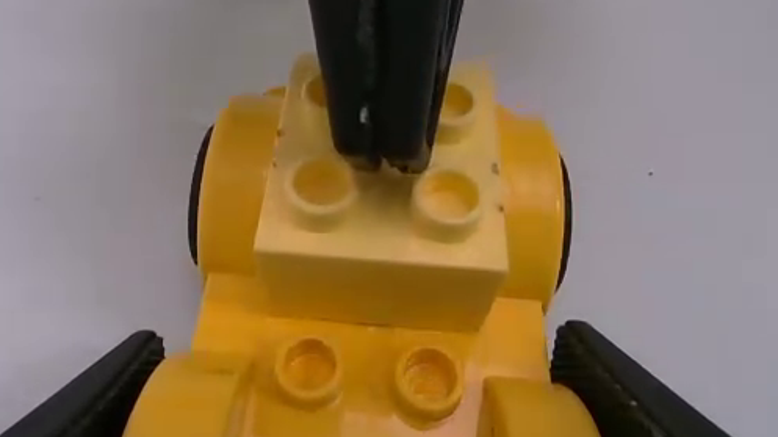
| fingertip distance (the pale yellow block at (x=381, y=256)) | 2.8 cm |
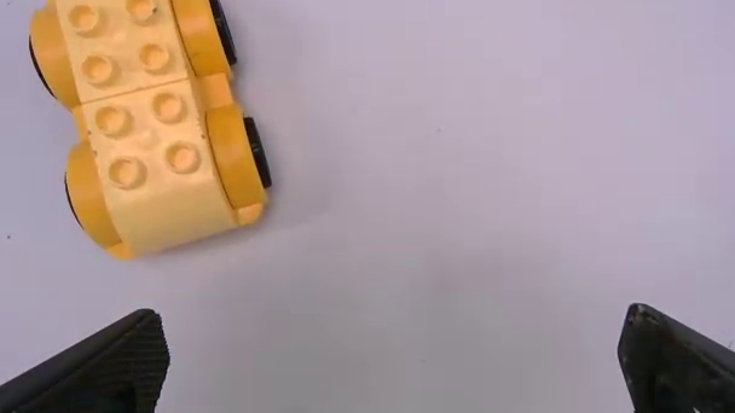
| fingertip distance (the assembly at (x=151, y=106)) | 9.6 cm |
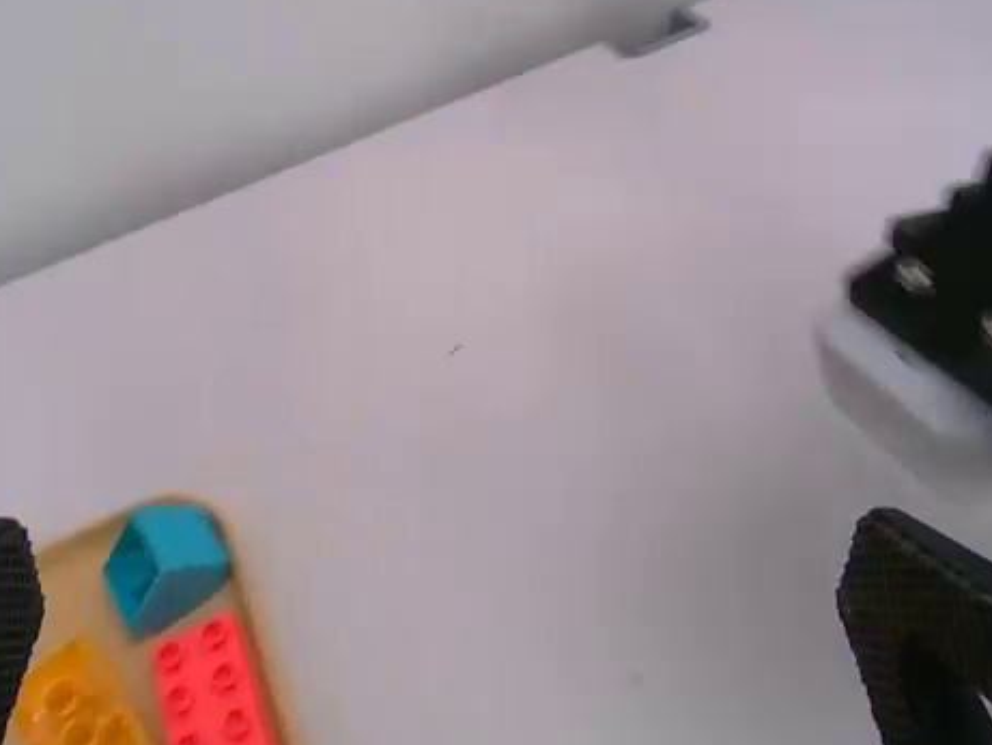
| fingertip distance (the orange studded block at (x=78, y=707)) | 24.4 cm |
